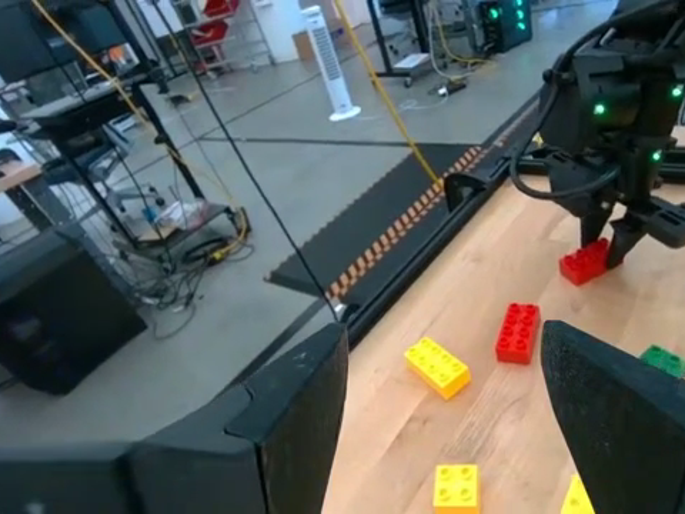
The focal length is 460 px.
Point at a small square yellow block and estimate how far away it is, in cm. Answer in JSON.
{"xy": [455, 483], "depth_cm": 35.5}
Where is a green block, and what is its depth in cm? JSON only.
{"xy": [668, 357], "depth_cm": 39.1}
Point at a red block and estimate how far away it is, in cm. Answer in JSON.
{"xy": [515, 343], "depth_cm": 44.5}
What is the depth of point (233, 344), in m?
2.080
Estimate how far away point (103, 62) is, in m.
2.388
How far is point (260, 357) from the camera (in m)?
1.957
